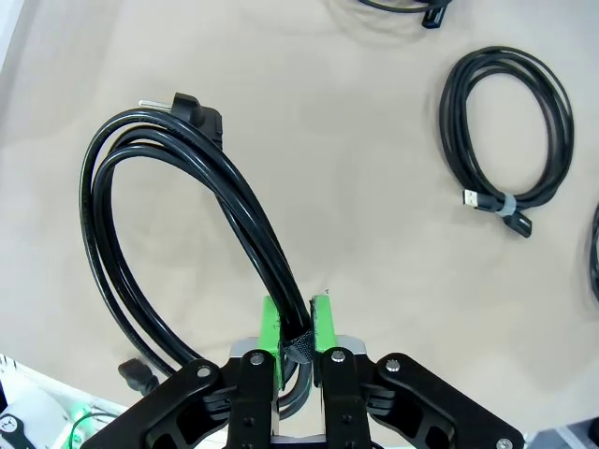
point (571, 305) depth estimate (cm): 28.4
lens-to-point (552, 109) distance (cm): 24.8
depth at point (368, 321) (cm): 27.8
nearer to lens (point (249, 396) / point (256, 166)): point (249, 396)
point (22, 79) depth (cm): 23.8
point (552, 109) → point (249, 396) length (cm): 34.6
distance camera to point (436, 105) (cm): 25.2
